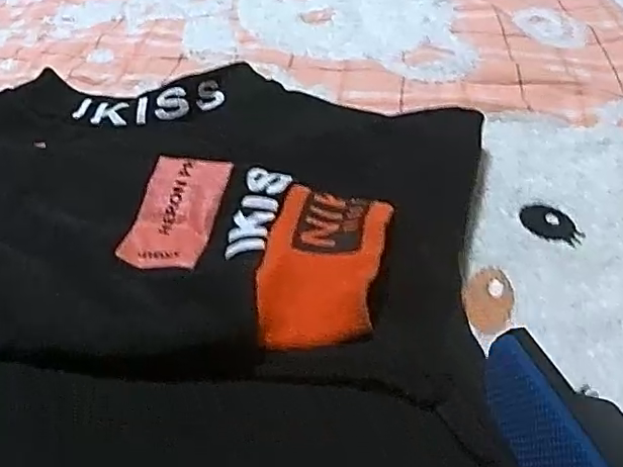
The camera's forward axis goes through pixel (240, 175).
Query: x, y, z in inches of the orange cuff relative to the camera (x right, y up, z backward)?
Result: [1.5, -1.4, -10.3]
